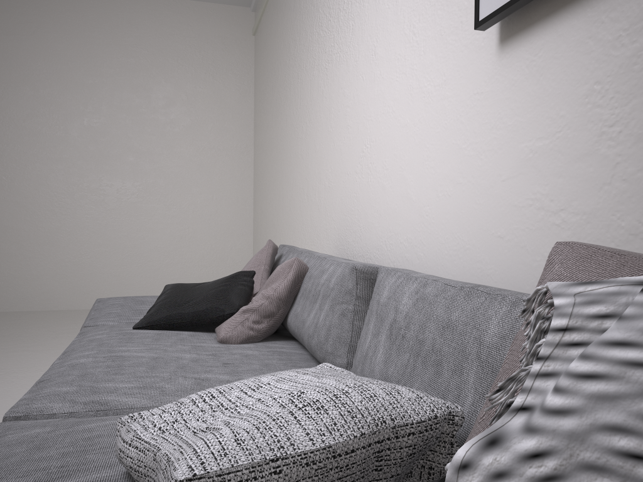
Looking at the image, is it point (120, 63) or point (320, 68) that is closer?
point (320, 68)

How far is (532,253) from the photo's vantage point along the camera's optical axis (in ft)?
4.19

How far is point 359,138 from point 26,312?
4424mm

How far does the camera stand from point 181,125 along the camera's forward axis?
5.83 m

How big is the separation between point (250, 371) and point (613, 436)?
4.22 ft

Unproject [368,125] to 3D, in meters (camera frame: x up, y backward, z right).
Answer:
(0.50, -2.38, 0.11)

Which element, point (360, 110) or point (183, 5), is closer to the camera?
point (360, 110)

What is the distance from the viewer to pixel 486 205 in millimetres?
1470

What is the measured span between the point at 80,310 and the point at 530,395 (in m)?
5.83

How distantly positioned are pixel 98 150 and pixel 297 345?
4533mm

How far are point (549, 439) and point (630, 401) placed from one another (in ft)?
0.21

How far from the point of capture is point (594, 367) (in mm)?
403

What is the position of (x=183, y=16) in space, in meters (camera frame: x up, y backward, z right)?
(2.35, -5.80, -1.68)

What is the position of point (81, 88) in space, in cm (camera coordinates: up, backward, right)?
(152, -554, -262)

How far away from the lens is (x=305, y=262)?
2086 millimetres

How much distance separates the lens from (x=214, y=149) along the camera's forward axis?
5.93 metres

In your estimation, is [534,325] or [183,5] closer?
[534,325]

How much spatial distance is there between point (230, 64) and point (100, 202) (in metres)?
1.98

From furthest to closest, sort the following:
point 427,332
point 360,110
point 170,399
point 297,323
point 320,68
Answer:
point 320,68 → point 360,110 → point 297,323 → point 170,399 → point 427,332

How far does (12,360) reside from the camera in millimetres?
3479

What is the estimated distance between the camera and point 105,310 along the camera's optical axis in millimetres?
2451

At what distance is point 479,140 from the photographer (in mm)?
1505

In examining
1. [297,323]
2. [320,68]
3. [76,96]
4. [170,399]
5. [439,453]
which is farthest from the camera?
[76,96]
